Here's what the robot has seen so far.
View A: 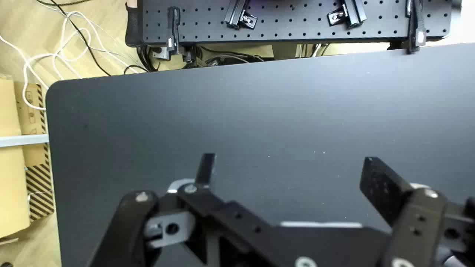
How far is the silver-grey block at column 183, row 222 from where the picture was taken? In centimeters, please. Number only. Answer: 11.5
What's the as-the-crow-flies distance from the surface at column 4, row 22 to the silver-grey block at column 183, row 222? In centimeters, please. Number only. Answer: 185.3
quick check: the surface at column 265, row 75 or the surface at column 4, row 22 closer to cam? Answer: surface at column 265, row 75
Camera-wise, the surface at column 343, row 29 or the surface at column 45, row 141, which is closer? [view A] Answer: surface at column 343, row 29
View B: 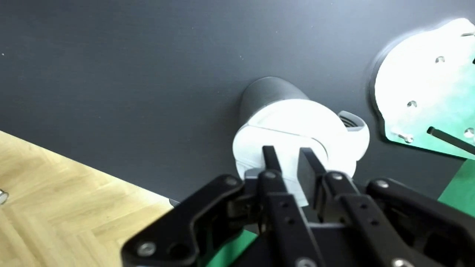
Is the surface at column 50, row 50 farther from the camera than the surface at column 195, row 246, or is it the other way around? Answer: surface at column 50, row 50
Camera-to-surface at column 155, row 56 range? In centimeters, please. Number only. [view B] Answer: 41.6
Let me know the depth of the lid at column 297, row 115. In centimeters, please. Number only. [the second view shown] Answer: 19.4
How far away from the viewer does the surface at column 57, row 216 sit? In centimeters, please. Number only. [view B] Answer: 137.4
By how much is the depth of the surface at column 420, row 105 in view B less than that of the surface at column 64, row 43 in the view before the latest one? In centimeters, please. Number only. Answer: 96.4
